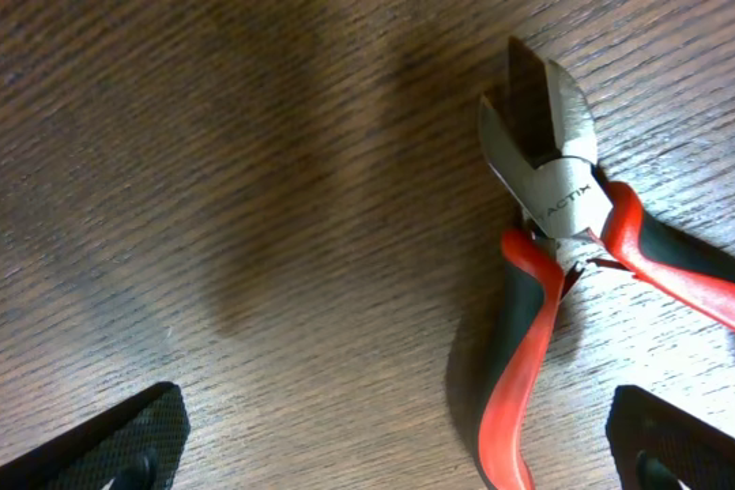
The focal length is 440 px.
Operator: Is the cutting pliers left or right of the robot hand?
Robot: right
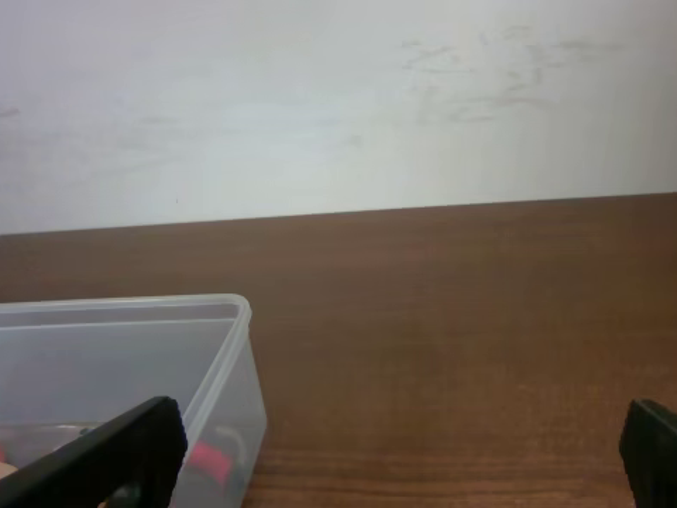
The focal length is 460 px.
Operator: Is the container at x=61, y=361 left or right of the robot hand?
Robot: left
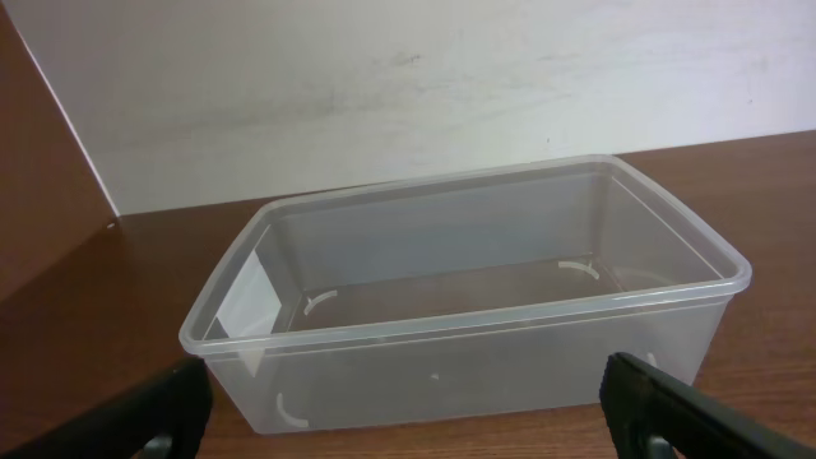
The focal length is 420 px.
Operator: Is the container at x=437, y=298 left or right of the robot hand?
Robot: right
